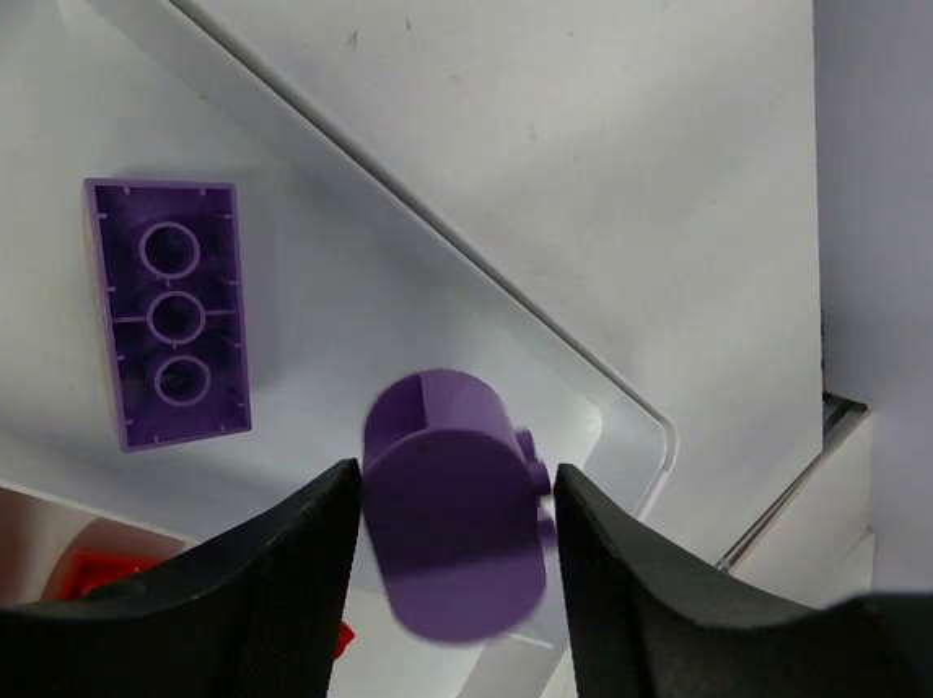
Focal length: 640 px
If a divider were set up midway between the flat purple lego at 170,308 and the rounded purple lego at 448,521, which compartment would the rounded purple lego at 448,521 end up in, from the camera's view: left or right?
right
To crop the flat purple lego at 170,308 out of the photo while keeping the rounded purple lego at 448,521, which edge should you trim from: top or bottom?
top
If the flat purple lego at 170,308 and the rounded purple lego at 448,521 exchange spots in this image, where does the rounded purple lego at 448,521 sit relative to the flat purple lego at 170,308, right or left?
left
